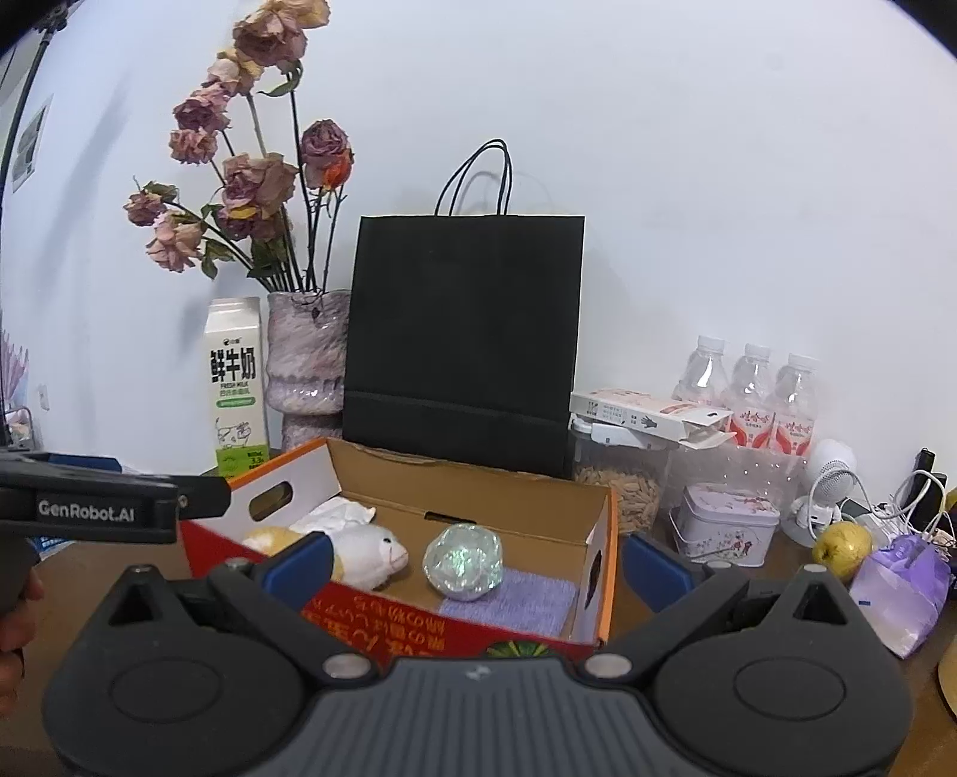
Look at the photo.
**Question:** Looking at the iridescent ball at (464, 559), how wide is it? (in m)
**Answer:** About 0.059 metres

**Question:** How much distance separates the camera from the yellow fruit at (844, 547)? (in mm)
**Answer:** About 324 millimetres

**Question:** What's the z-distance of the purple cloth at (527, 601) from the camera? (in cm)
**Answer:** About 33.7 centimetres

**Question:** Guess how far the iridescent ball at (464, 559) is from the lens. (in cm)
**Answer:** About 31.0 centimetres

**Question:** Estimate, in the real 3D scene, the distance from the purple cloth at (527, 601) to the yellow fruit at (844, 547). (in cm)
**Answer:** About 33.0 centimetres

